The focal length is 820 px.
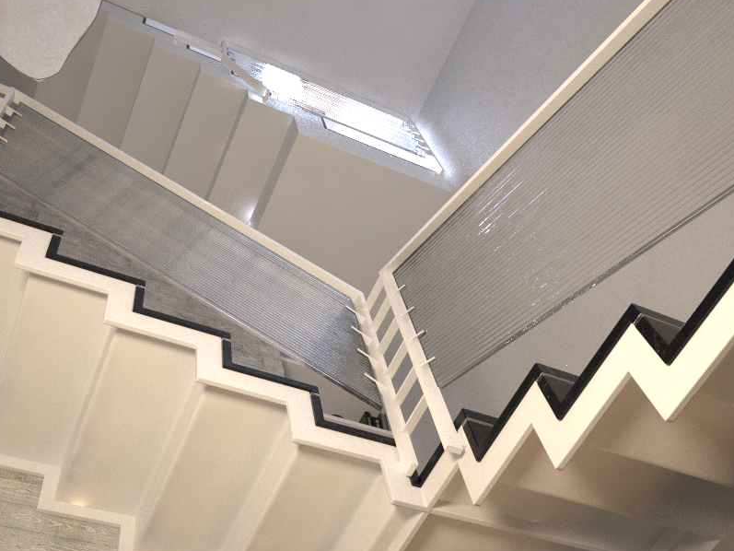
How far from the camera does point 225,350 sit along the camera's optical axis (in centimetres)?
256

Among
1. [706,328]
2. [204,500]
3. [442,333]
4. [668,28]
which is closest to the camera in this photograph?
[706,328]

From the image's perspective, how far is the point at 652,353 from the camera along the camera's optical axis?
170 cm

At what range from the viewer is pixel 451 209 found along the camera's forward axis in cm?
272

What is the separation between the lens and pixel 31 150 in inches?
121

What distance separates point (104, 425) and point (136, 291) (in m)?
0.47

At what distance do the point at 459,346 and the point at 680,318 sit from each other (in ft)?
3.42

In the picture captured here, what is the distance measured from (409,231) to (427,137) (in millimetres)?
906

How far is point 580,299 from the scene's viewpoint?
3.53 m

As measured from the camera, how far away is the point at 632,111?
1955 millimetres

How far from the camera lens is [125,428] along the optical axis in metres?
2.71

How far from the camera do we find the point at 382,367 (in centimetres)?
281

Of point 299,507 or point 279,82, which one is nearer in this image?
point 299,507

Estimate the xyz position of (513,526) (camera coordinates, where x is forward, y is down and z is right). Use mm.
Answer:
(2450, 764, 446)

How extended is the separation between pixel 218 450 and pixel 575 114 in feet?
4.87

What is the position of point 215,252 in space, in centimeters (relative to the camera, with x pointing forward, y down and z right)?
(302, -8, -56)

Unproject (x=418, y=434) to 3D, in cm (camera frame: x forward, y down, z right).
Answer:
(448, 88, 29)

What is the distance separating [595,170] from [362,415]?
3.22 m

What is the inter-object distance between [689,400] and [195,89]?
13.1ft

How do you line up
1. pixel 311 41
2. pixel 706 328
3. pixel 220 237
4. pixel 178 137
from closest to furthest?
pixel 706 328 → pixel 220 237 → pixel 178 137 → pixel 311 41

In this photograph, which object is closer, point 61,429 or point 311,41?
point 61,429

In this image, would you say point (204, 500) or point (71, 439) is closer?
point (204, 500)

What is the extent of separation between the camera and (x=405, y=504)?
2.32 metres
